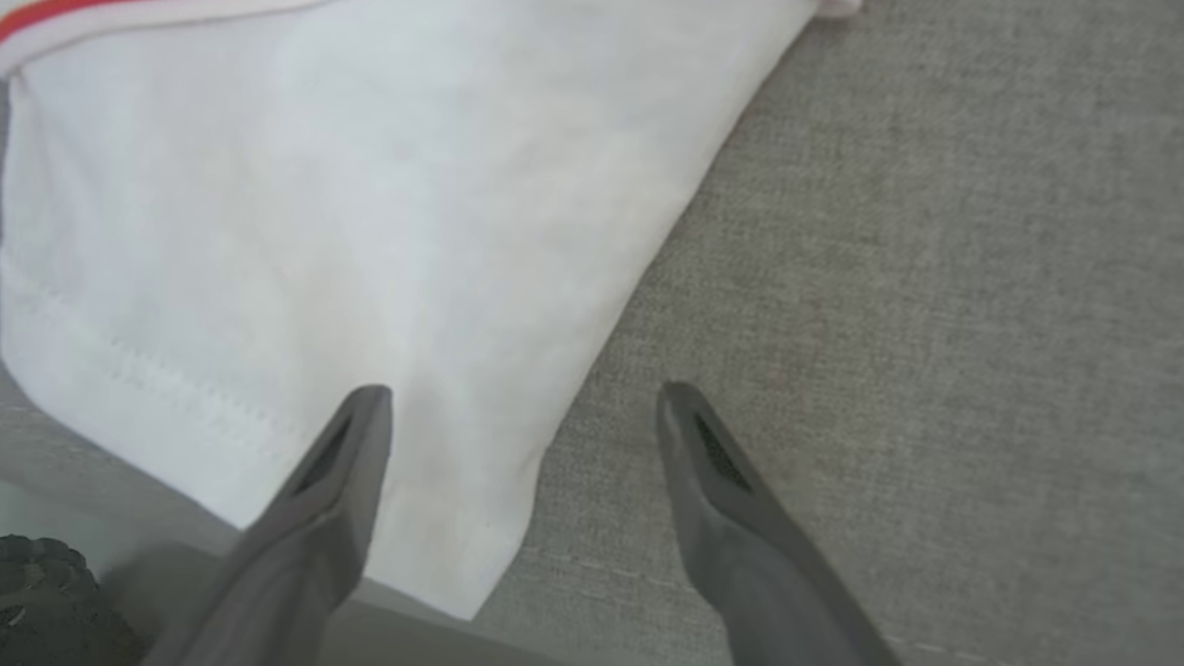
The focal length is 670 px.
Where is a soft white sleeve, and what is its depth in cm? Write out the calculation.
Position in the image: (344, 193)
Edge pixels: (114, 32), (619, 312)
Size in the image = √((619 − 114)² + (312 − 32)²) = 577 px
Actual size ≈ 9.5 cm
Distance = focal length × actual size ÷ size in the image = 670 × 9.5 ÷ 577 = 11.0 cm
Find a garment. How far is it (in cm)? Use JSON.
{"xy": [386, 64], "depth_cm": 10.0}
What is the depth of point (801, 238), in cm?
9.9
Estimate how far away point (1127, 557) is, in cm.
9.5
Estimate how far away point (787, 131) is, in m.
0.098
